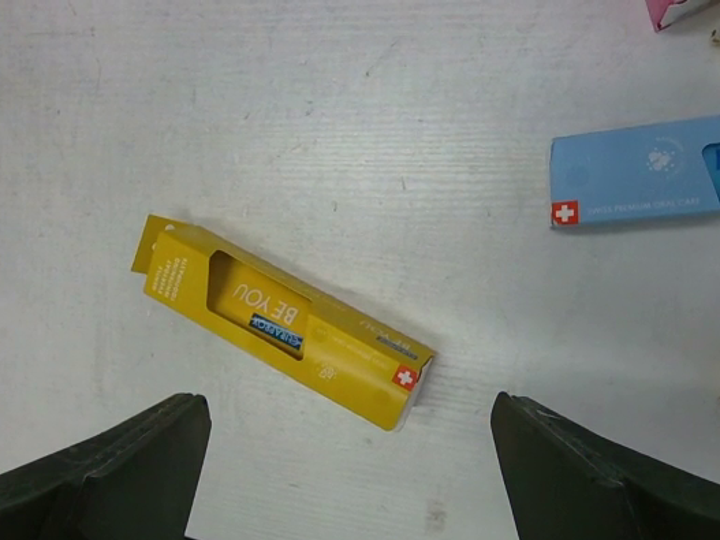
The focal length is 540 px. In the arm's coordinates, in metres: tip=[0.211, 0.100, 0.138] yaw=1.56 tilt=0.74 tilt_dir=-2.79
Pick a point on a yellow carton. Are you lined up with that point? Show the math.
Yellow carton: pixel (351, 358)
Where the gripper would land if lowered straight down: (427, 314)
Error right in the picture: about -0.031 m
Error up in the picture: about -0.018 m
Picture right, in the arm's axes = (cos(yaw), sin(yaw)) = (cos(1.56), sin(1.56)) = (0.011, 1.000)
Picture up, in the arm's axes = (-sin(yaw), cos(yaw)) = (-1.000, 0.011)
Move = error right * picture right + error up * picture up = -0.031 * (0.011, 1.000) + (-0.018) * (-1.000, 0.011) = (0.018, -0.031) m
Target = tip + move = (0.211, 0.100) + (0.018, -0.031) = (0.229, 0.069) m
Length of the move = sqrt(0.018^2 + (-0.031)^2) = 0.036 m
Lined up (within 0.02 m)? 0.036 >= 0.02, so no
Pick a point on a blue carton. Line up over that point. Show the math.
Blue carton: pixel (698, 167)
Where the gripper would land if lowered straight down: (427, 314)
Error right in the picture: about 0.109 m
Error up in the picture: about 0.069 m
Picture right, in the arm's axes = (cos(yaw), sin(yaw)) = (cos(1.56), sin(1.56)) = (0.011, 1.000)
Picture up, in the arm's axes = (-sin(yaw), cos(yaw)) = (-1.000, 0.011)
Move = error right * picture right + error up * picture up = 0.109 * (0.011, 1.000) + 0.069 * (-1.000, 0.011) = (-0.068, 0.110) m
Target = tip + move = (0.211, 0.100) + (-0.068, 0.110) = (0.143, 0.210) m
Length of the move = sqrt((-0.068)^2 + 0.110^2) = 0.129 m
Lined up before the move (within 0.02 m)? 0.129 >= 0.02, so no
